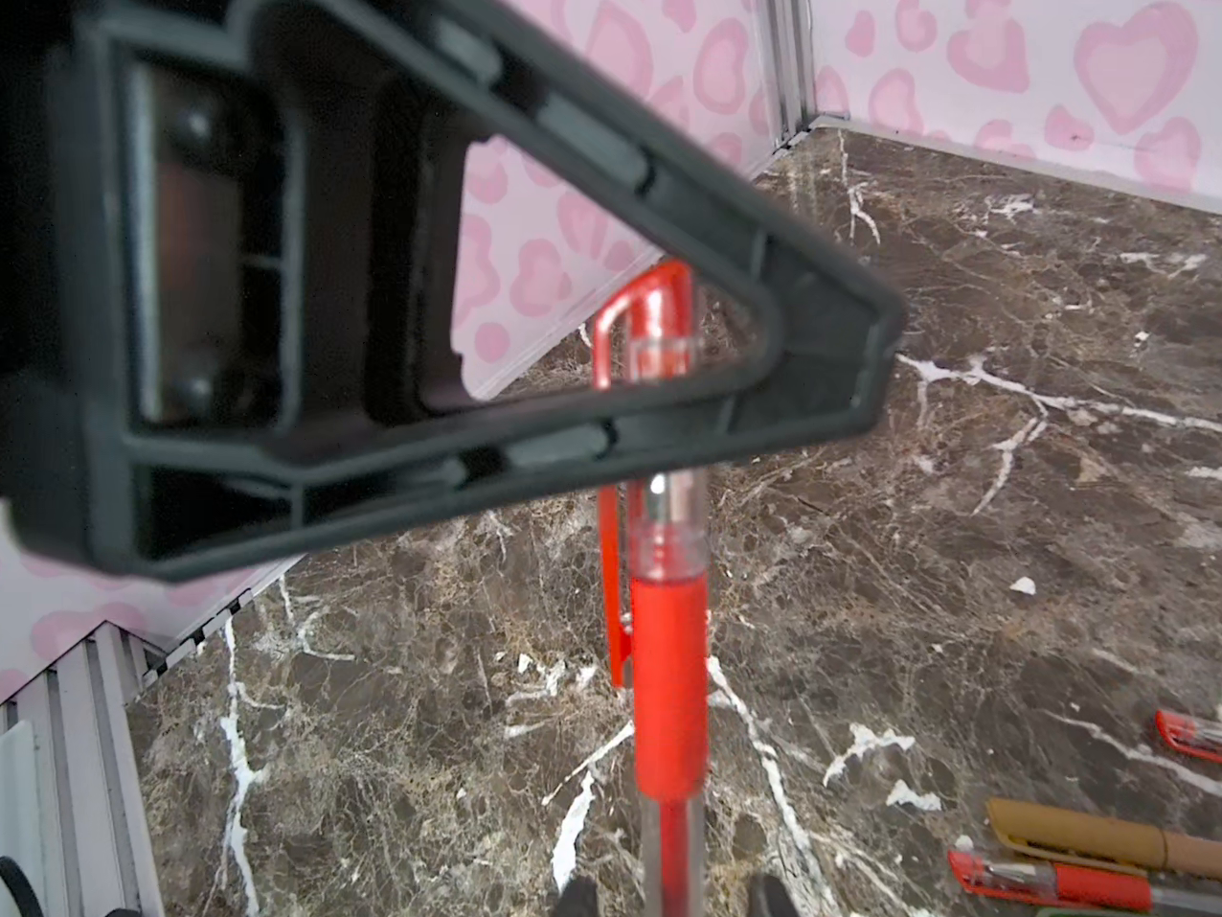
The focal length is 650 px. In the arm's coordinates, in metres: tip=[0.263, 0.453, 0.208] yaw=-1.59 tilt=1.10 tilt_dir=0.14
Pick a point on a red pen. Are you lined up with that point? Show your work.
Red pen: at (669, 686)
Where the gripper would land if it went straight down: (659, 862)
Offset right in the picture ≈ 0.008 m
Offset up in the picture ≈ 0.017 m
Picture right, in the arm's axes = (cos(yaw), sin(yaw)) = (cos(-1.59), sin(-1.59)) = (-0.019, -1.000)
Picture up, in the arm's axes = (-sin(yaw), cos(yaw)) = (1.000, -0.019)
Move = offset right × picture right + offset up × picture up = 0.008 × (-0.019, -1.000) + 0.017 × (1.000, -0.019) = (0.017, -0.008) m
Target = tip + move = (0.263, 0.453) + (0.017, -0.008) = (0.280, 0.445) m
Distance to move = √(0.017² + (-0.008)²) = 0.019 m
Lined up (within 0.02 m)? 0.019 < 0.02, so yes
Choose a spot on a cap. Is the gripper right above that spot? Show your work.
Cap: at (655, 317)
Where the gripper would land if it went straight down: (659, 862)
Offset right in the picture ≈ 0.015 m
Offset up in the picture ≈ 0.045 m
Picture right, in the arm's axes = (cos(yaw), sin(yaw)) = (cos(-1.59), sin(-1.59)) = (-0.019, -1.000)
Picture up, in the arm's axes = (-sin(yaw), cos(yaw)) = (1.000, -0.019)
Move = offset right × picture right + offset up × picture up = 0.015 × (-0.019, -1.000) + 0.045 × (1.000, -0.019) = (0.045, -0.016) m
Target = tip + move = (0.263, 0.453) + (0.045, -0.016) = (0.308, 0.437) m
Distance to move = √(0.045² + (-0.016)²) = 0.048 m
Lined up (within 0.02 m)? 0.048 ≥ 0.02, so no
